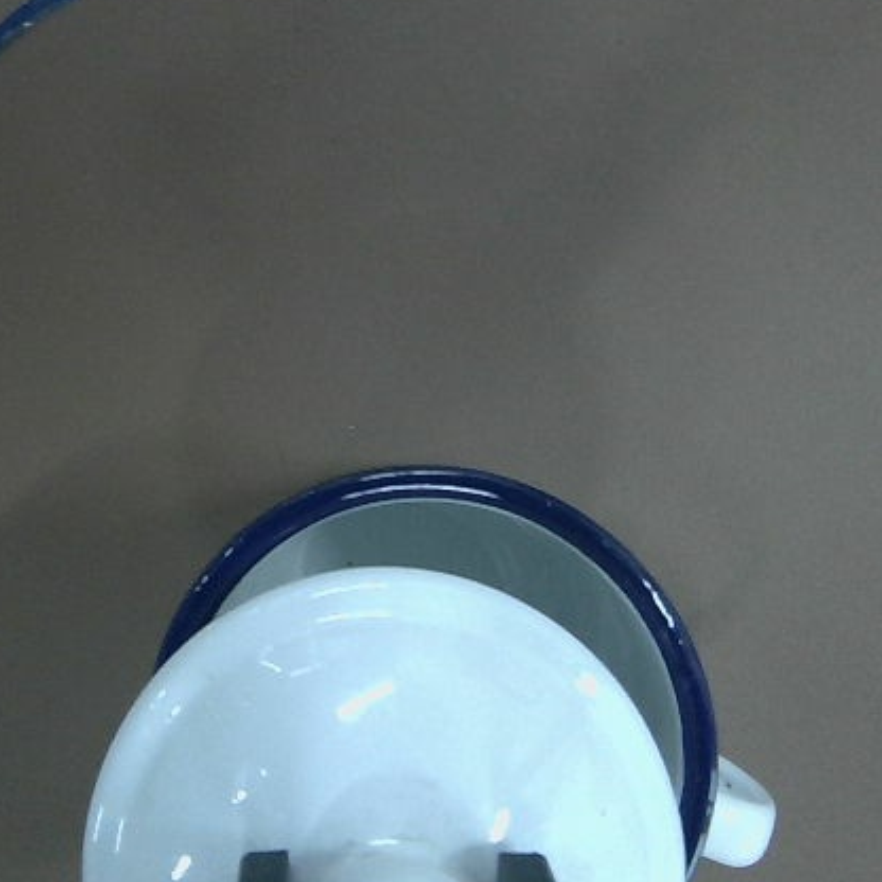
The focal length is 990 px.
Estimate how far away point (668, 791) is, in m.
0.167
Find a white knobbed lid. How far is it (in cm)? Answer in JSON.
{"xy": [382, 724], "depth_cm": 16.2}
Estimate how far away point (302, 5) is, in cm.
29.5
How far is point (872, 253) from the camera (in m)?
0.281
